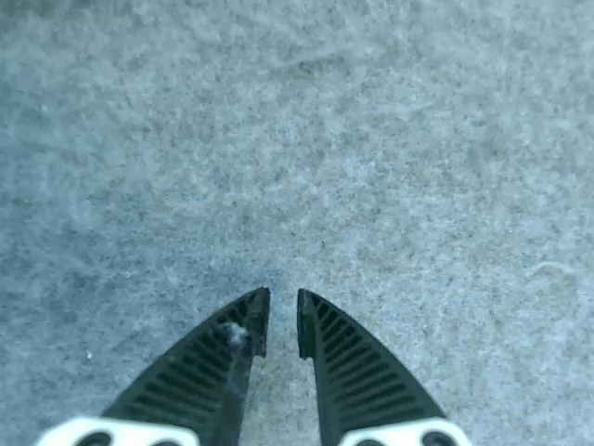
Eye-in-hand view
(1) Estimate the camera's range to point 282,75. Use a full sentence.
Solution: Point 282,75 has a depth from the camera of 16.9 cm.
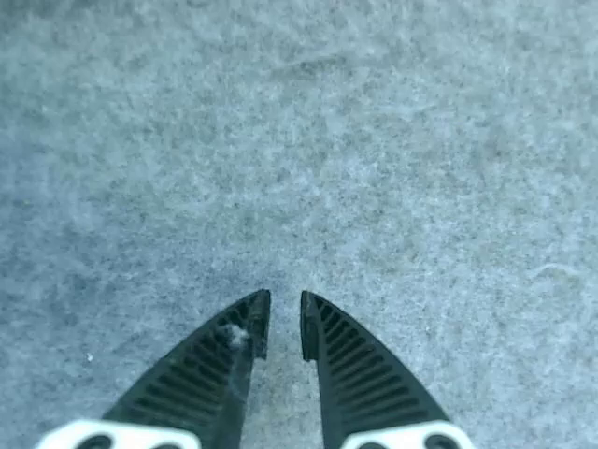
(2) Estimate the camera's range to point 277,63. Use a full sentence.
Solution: Point 277,63 has a depth from the camera of 16.9 cm.
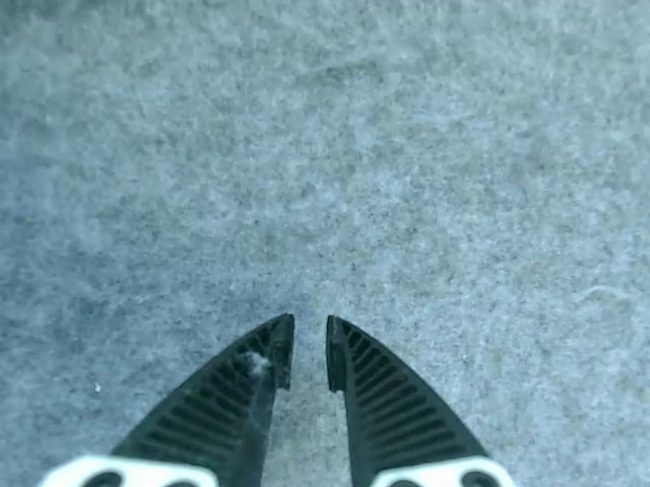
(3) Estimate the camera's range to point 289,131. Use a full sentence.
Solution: Point 289,131 has a depth from the camera of 16.5 cm.
